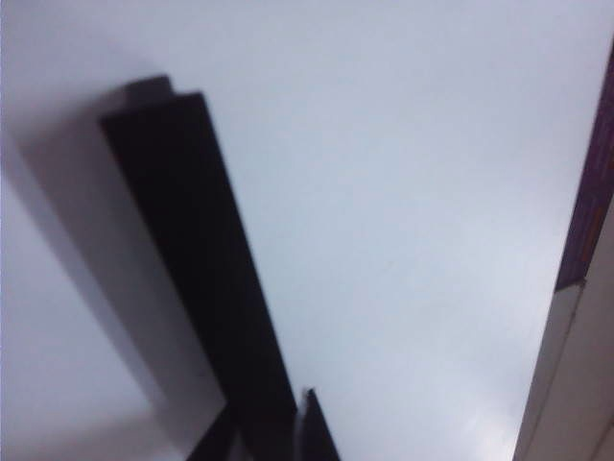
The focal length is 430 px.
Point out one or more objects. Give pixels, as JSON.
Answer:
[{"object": "handle", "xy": [207, 288]}]

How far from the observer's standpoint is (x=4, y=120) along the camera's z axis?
74 millimetres
